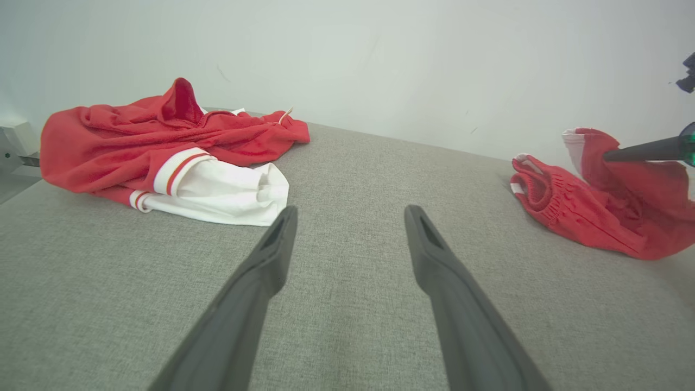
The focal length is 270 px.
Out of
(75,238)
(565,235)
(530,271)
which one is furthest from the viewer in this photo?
(565,235)

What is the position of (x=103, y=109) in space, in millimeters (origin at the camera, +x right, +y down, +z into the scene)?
(-248, -99, 252)

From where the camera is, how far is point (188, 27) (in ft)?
1.735

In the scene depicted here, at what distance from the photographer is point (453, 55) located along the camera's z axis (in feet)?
1.755

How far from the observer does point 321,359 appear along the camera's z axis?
169mm

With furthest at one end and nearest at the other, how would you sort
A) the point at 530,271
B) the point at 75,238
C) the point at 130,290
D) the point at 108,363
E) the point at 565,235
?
the point at 565,235 > the point at 530,271 > the point at 75,238 > the point at 130,290 > the point at 108,363

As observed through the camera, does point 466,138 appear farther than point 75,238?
Yes

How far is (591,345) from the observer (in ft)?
0.664

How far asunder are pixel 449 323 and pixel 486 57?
63.0cm

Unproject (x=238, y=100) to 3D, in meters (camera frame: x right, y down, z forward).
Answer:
(-0.259, -0.249, 0.607)

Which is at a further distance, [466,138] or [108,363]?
[466,138]

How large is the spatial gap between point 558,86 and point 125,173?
2.508ft

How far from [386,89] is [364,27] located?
128 mm

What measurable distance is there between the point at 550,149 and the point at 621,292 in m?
0.499

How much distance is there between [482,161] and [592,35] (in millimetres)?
379

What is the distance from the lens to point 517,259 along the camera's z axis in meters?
0.255

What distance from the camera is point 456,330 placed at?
65 millimetres

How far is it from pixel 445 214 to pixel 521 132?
0.479 meters

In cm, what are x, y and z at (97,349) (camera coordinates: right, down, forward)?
(-15.5, 8.8, 15.1)

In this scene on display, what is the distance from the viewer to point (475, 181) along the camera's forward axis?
368mm

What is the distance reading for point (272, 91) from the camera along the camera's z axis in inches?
23.34

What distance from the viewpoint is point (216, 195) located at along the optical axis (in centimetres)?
22.7

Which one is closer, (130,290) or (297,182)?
(130,290)
